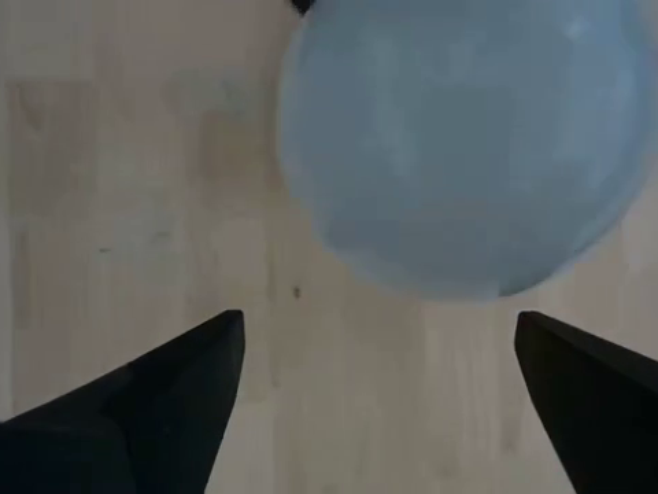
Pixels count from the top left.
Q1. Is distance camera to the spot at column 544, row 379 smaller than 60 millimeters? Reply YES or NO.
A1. NO

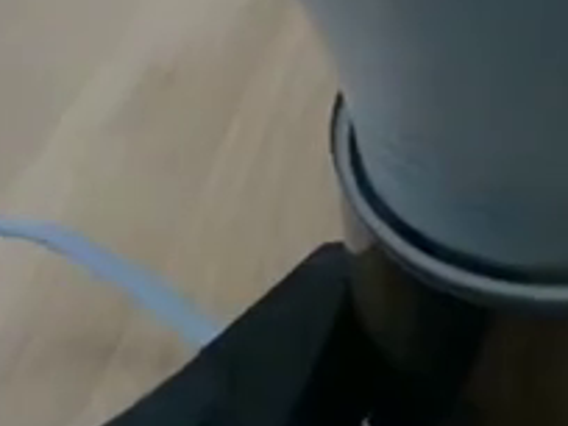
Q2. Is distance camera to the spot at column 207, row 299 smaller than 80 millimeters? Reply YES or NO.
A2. NO

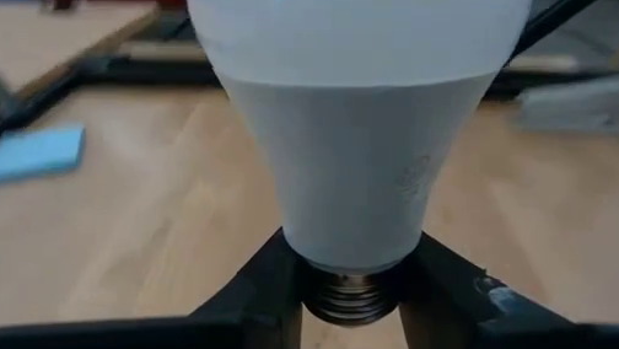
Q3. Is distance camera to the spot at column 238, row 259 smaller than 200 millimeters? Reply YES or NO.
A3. NO

